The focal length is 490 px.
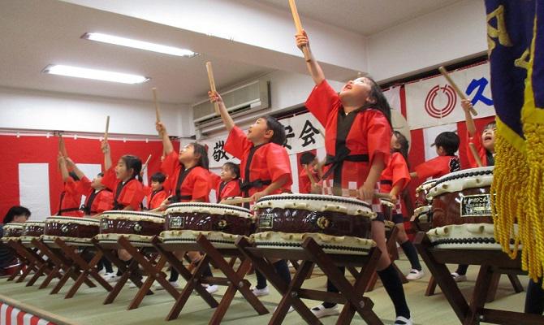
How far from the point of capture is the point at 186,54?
5.55m

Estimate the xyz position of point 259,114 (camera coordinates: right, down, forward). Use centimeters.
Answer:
(-17, -64, 659)

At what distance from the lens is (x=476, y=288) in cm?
146

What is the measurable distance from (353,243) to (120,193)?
2.89 m

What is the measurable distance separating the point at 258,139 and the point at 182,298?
1.06 metres

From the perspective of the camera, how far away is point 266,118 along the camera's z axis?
10.1ft

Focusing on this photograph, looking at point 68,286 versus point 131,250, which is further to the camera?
point 68,286

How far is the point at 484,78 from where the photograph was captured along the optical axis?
434cm

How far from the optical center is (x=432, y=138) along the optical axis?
4723 mm

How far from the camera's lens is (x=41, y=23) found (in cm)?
442

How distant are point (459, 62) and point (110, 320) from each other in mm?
3788

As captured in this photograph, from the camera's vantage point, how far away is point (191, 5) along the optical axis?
4090 millimetres

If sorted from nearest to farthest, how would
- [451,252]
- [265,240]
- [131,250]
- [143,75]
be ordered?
[451,252] → [265,240] → [131,250] → [143,75]

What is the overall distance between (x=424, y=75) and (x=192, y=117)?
409cm

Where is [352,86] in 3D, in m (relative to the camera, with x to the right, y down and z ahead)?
(0.34, -0.32, 2.08)

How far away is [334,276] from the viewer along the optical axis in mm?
1729

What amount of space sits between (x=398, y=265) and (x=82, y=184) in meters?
3.50

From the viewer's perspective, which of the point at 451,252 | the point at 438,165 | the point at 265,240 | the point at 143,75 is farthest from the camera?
the point at 143,75

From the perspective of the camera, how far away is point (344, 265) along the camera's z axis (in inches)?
71.9

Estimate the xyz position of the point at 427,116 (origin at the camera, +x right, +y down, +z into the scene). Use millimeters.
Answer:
(1519, -448, 4777)

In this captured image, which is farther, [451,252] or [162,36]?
[162,36]

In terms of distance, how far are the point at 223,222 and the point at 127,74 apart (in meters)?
4.42

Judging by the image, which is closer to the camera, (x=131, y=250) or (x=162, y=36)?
(x=131, y=250)
